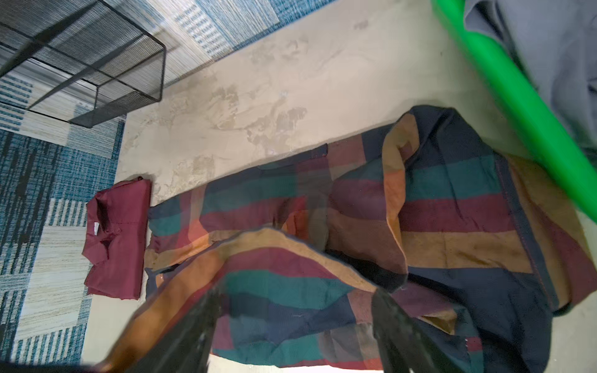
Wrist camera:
Input: distance camera point (x=229, y=215)
Report lengths in millimeters.
Output: ~345 millimetres
Input: Can you see the maroon shirt? (yes/no)
Output: yes
Input: What's the length of the vector from point (x=442, y=159) to point (x=105, y=237)? Report lengths in millimeters.
Output: ~732 millimetres
